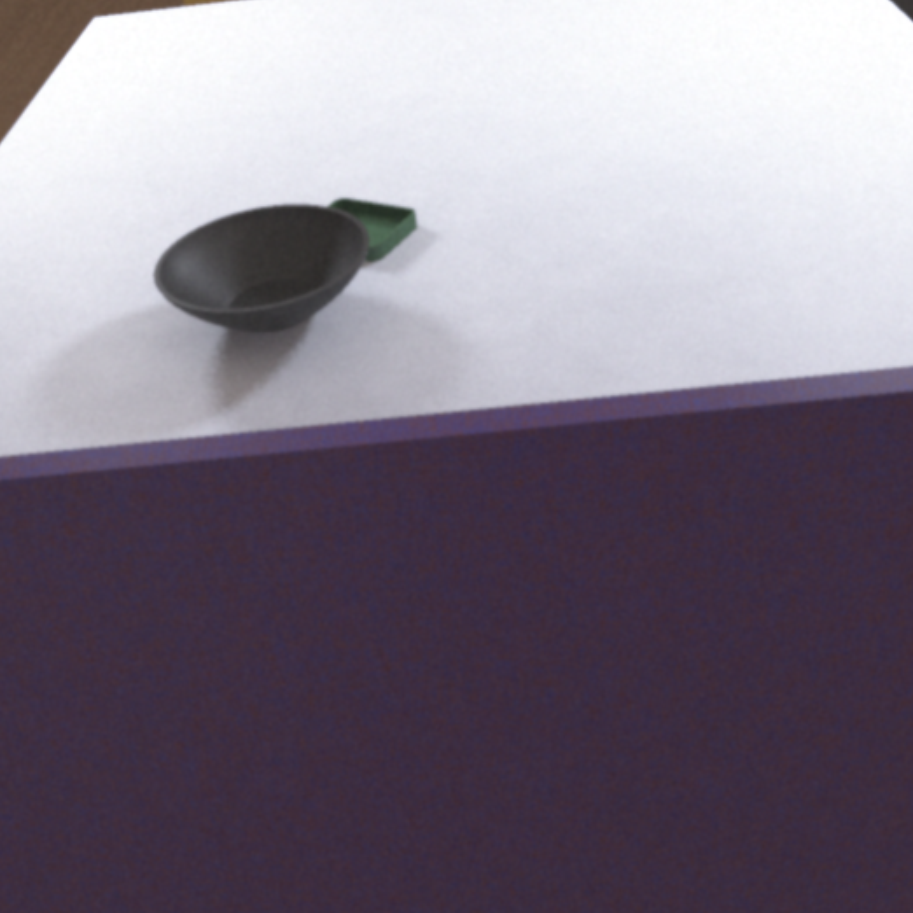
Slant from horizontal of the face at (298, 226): 51°
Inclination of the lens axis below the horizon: 39°
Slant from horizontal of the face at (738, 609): 90°
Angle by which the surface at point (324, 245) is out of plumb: 46°
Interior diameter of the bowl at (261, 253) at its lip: 17.9cm
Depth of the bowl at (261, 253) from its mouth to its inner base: 5.0cm
